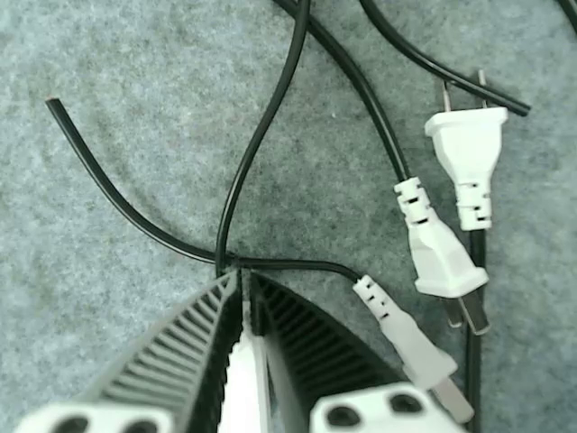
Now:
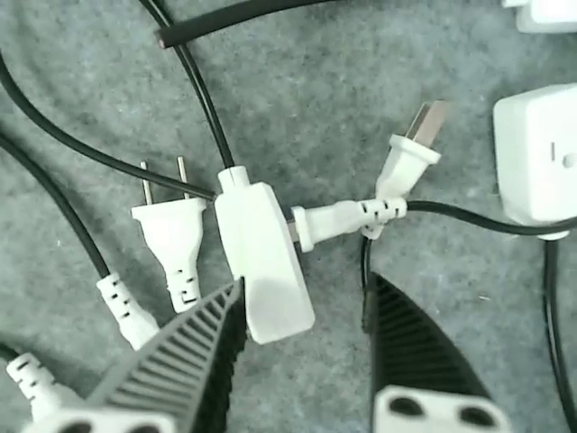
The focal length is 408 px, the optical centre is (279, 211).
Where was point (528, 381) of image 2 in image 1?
out of view
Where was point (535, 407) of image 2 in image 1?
out of view
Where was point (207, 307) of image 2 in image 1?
on the gripper
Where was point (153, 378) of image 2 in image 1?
on the gripper
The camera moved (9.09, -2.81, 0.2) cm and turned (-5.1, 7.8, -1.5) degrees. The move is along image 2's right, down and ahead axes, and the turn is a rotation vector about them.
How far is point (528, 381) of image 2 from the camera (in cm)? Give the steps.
Match in image 1: out of view, so can't triangulate
Depth ≈ 17.9 cm
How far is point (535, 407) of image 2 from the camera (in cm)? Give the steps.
Match in image 1: out of view, so can't triangulate
Depth ≈ 18.4 cm
